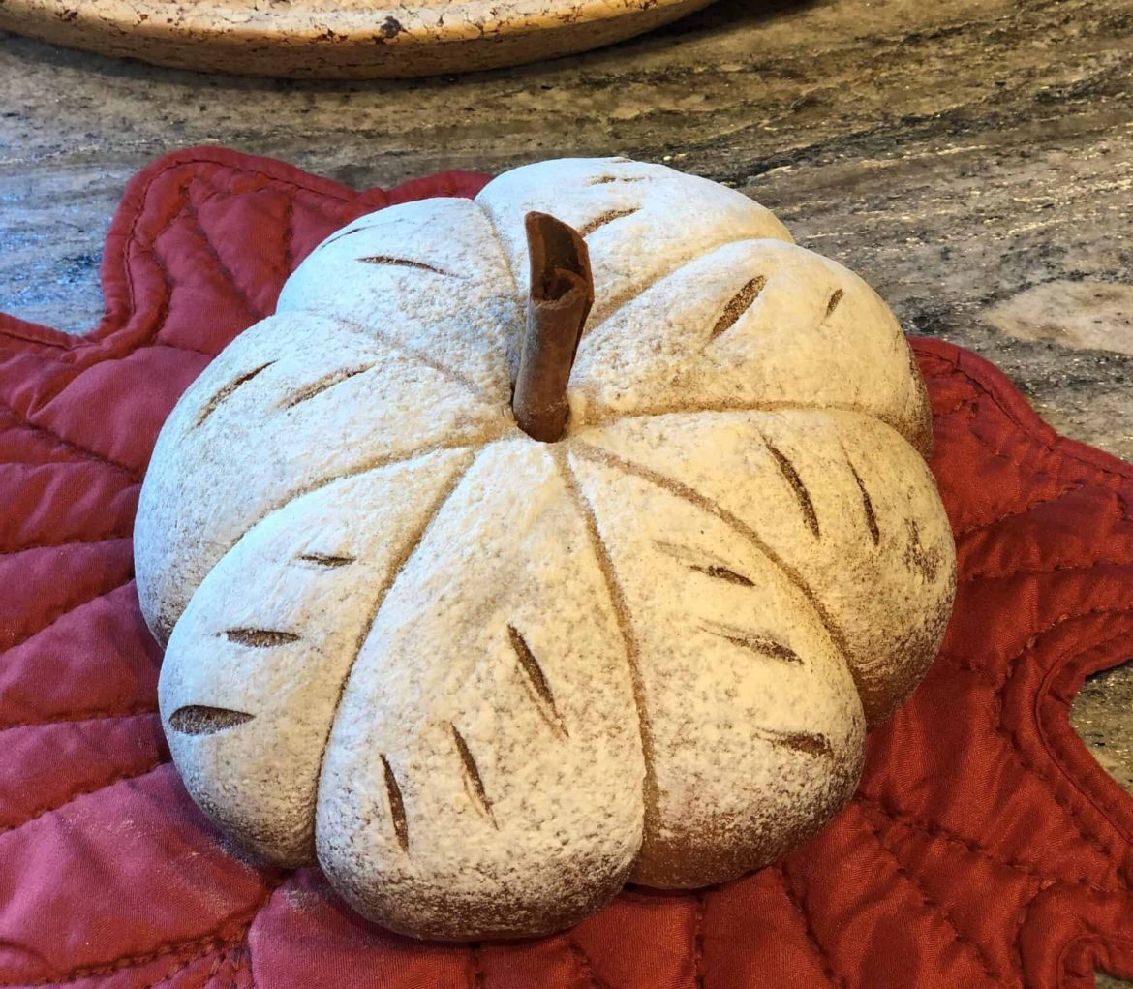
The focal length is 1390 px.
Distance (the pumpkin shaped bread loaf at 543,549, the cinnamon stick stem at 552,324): 2.6 inches.
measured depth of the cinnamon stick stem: 14.2 inches.
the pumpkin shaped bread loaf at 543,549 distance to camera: 15.3 inches.
